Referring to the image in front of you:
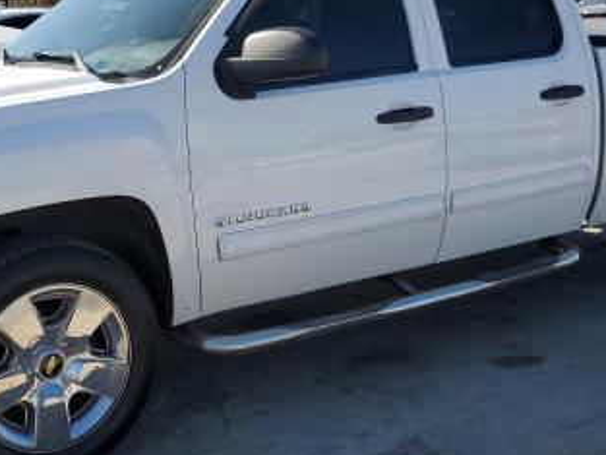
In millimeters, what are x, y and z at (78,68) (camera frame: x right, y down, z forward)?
(-877, -620, 3703)

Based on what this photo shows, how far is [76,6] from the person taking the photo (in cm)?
448

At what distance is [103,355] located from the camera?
3.51 meters

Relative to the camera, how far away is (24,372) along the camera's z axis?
3.34 meters

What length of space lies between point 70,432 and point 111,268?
2.03ft

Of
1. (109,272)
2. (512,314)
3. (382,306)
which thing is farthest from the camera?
(512,314)

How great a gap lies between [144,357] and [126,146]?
0.79 meters

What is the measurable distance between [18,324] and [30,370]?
19 centimetres

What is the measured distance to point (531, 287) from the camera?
578 cm

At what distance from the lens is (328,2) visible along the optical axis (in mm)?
4053

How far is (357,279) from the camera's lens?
13.7ft

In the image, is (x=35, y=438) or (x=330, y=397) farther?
(x=330, y=397)

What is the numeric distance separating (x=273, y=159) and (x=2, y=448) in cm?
144

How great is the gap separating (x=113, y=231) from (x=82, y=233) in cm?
12

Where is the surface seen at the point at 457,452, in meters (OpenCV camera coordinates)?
(0.58, 0.84, 3.71)

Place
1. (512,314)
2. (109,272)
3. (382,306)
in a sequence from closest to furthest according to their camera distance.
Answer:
(109,272) < (382,306) < (512,314)

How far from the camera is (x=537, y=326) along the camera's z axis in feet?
16.7

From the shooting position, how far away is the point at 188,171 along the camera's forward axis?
3.54 meters

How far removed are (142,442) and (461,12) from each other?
2.36m

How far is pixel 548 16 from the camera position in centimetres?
478

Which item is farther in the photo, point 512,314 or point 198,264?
point 512,314

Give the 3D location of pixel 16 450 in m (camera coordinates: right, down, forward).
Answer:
(-1.00, 0.77, 3.34)
